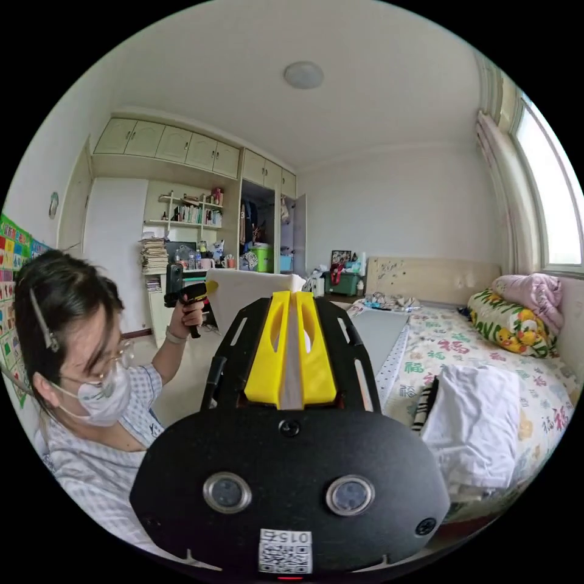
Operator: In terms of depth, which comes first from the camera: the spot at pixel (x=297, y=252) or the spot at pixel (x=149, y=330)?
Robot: the spot at pixel (x=149, y=330)
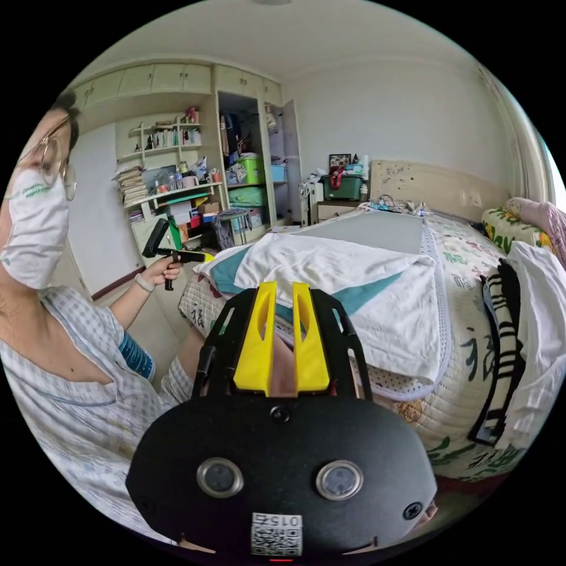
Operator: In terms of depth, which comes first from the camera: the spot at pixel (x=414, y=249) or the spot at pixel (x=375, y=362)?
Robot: the spot at pixel (x=375, y=362)
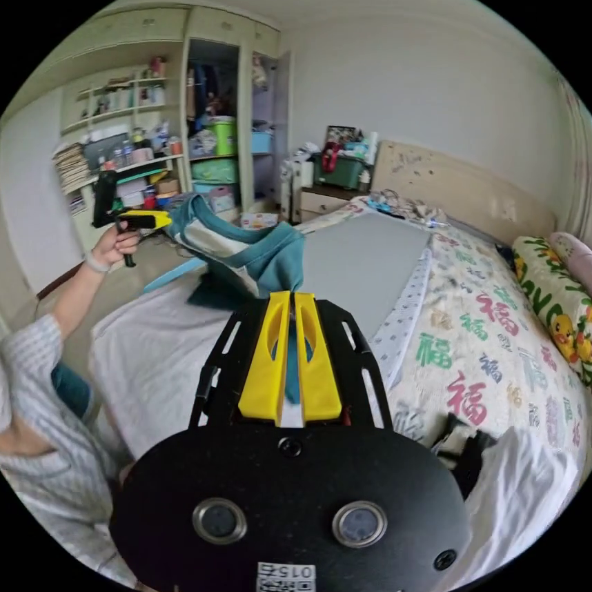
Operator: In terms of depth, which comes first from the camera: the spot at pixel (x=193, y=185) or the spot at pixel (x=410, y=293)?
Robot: the spot at pixel (x=410, y=293)
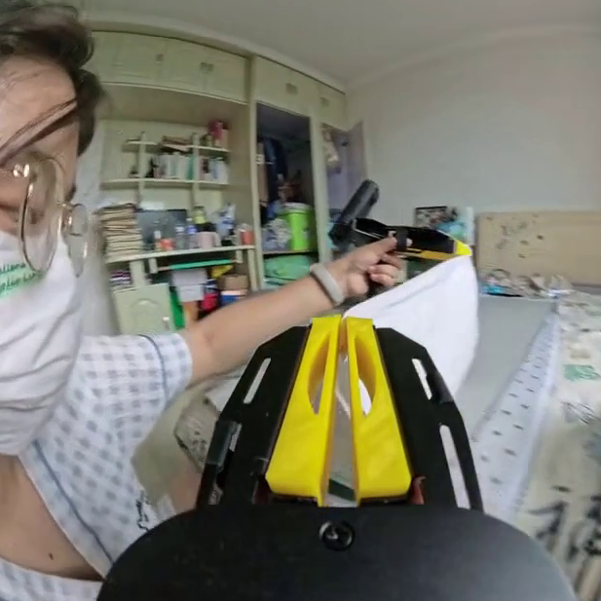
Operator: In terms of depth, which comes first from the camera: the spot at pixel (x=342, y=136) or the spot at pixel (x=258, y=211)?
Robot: the spot at pixel (x=258, y=211)
